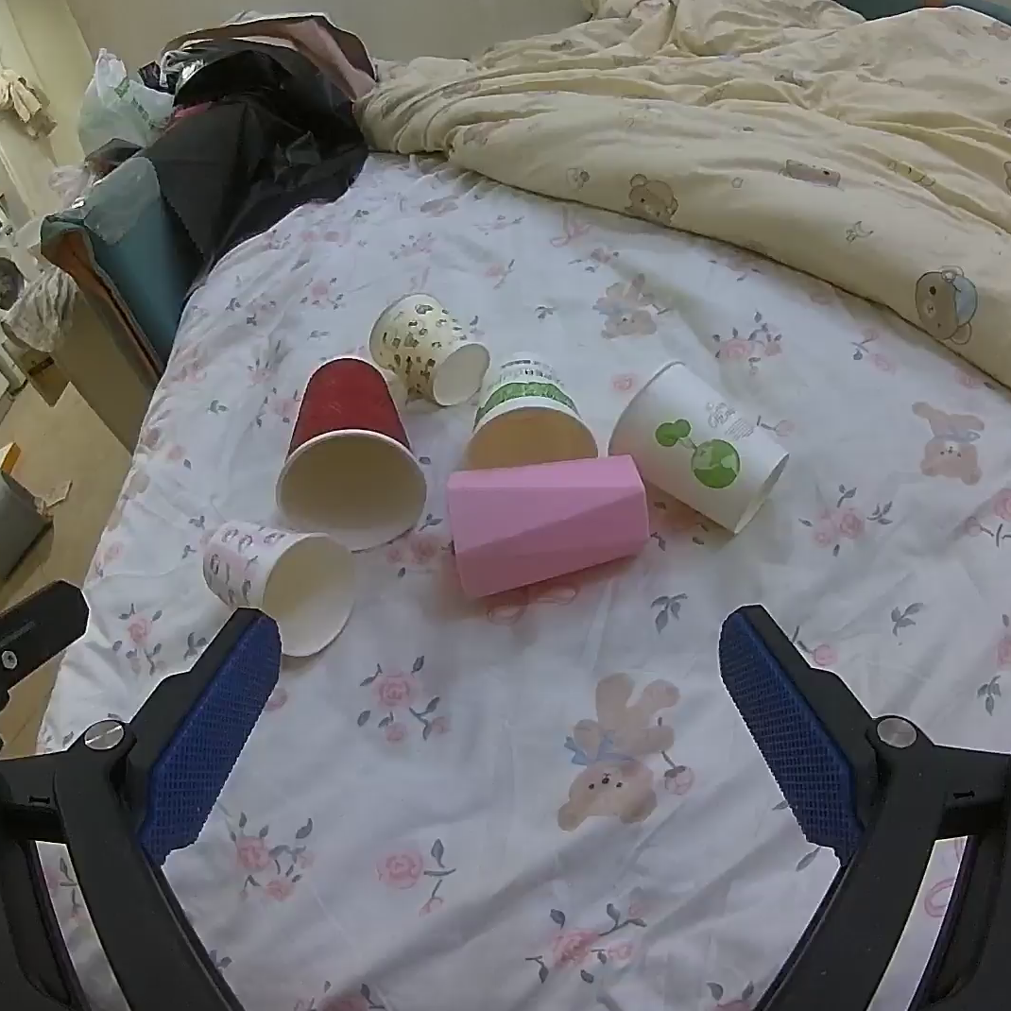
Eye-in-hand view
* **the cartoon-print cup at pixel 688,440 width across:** 5.7cm
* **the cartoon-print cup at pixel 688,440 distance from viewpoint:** 28.5cm
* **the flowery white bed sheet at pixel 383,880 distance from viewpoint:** 20.9cm
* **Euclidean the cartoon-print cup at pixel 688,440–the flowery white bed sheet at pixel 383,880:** 26.1cm
